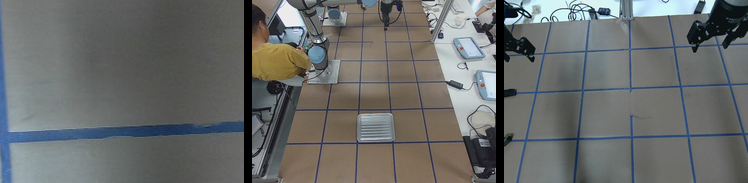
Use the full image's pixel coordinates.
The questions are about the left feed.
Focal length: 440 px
### From the camera, how far is pixel [183, 76]?
(1) 39.1 centimeters
(2) 12.0 centimeters
(3) 21.6 centimeters
1

### I'd like the distance from the camera to pixel [122, 151].
(1) 69.5 centimeters
(2) 217.0 centimeters
(3) 39.4 centimeters
(4) 122.8 centimeters
3

### Does pixel [180, 71] lie beyond 50 centimeters of the camera?
(1) No
(2) Yes
1

### Camera-to-pixel [185, 101] range?
(1) 27.3 centimeters
(2) 81.8 centimeters
(3) 56.7 centimeters
(4) 39.4 centimeters
4

### Please tell me the depth of pixel [110, 124] as seen from the camera.
(1) 62.8 centimeters
(2) 38.9 centimeters
2

### Tell me how far into the scene pixel [104, 179] sits, measured from the camera.
(1) 61.5 centimeters
(2) 25.4 centimeters
(3) 16.4 centimeters
(4) 39.6 centimeters
4

### How far into the scene is pixel [21, 80], counting from the camera?
(1) 21.8 centimeters
(2) 37.5 centimeters
2

